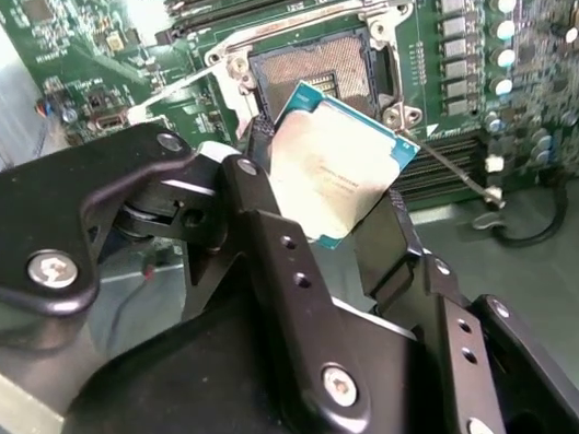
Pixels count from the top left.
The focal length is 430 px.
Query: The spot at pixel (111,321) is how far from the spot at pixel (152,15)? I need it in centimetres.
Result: 17.7 cm
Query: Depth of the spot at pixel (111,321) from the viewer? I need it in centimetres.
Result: 26.4 cm
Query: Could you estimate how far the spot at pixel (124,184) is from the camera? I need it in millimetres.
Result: 87 mm
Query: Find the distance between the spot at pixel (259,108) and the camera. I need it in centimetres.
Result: 22.7 cm
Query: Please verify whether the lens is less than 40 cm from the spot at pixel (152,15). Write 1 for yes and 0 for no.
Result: 1
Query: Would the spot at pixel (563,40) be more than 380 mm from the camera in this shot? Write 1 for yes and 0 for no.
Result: 0
